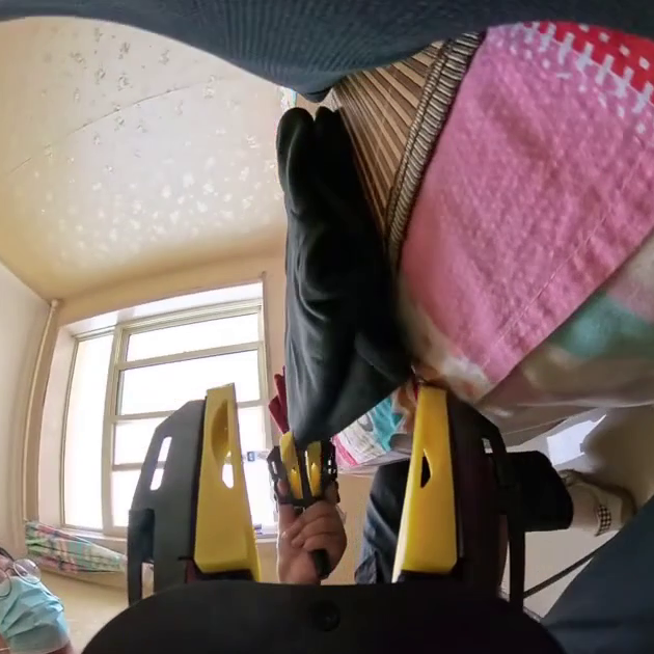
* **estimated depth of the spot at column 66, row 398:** 7.6 ft
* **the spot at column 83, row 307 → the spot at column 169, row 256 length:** 4.0 ft
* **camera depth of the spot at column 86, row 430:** 7.3 ft
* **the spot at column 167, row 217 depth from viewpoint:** 7.6 ft
